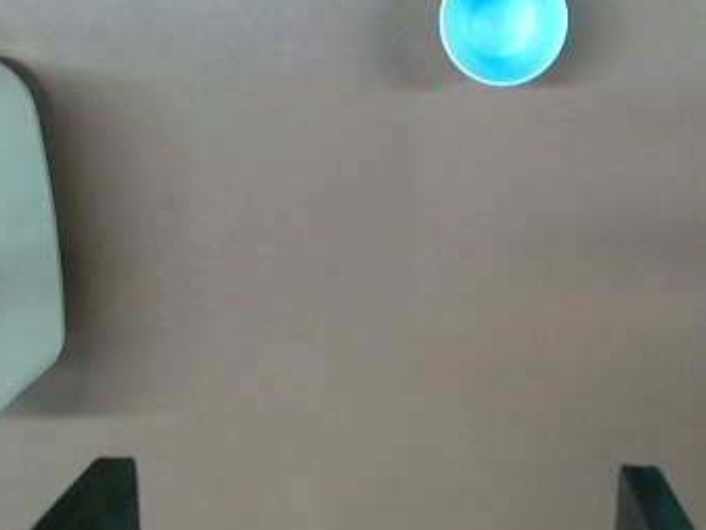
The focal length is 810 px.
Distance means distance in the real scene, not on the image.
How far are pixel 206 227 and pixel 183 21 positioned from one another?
0.498 ft

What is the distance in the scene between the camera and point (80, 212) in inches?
25.04

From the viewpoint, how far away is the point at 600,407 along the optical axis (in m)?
0.63

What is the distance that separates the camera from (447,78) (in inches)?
22.37

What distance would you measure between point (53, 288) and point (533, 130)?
0.37 meters

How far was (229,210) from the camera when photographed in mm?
620

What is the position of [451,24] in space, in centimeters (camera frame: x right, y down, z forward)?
(6.5, -15.8, 51.9)

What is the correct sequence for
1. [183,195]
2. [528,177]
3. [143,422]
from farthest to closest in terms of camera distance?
[143,422] > [183,195] > [528,177]

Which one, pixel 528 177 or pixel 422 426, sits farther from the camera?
pixel 422 426

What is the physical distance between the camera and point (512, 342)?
0.62 metres

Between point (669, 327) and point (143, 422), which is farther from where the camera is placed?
point (143, 422)

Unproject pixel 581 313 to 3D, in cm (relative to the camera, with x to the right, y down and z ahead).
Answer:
(17.3, 3.7, 60.7)

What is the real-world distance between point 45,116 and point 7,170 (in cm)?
7.6

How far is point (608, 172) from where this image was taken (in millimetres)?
572

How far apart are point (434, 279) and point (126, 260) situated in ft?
0.78

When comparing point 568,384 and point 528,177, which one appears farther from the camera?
point 568,384

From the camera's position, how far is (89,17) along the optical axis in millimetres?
590

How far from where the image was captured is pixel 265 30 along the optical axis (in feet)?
1.89

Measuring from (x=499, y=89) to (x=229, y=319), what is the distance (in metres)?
0.27

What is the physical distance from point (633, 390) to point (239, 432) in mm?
314

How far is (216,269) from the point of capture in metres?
0.64

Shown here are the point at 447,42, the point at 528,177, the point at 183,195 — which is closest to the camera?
the point at 447,42

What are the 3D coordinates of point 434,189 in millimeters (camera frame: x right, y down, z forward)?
(61, -56, 594)
